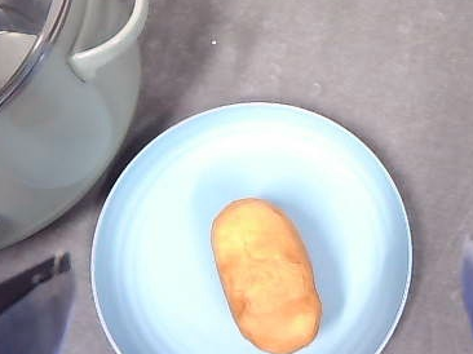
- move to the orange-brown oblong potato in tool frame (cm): 0 to the left, 11 down, 16 forward
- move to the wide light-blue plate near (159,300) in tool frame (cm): 7 to the left, 15 down, 20 forward
